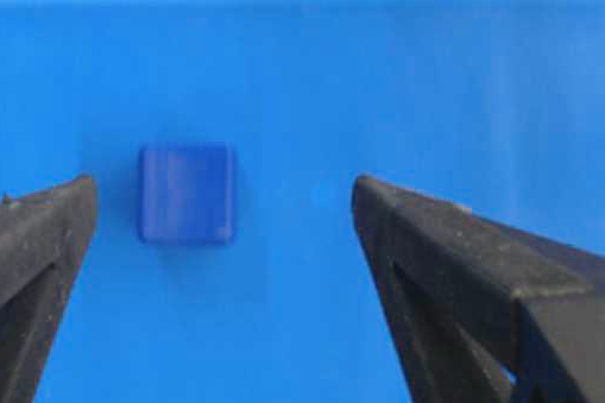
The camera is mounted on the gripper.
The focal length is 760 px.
Q1. The blue block seen at [187, 191] — how wide is it in reality? [meters] Answer in a sentence.
A1. That'd be about 0.038 metres.

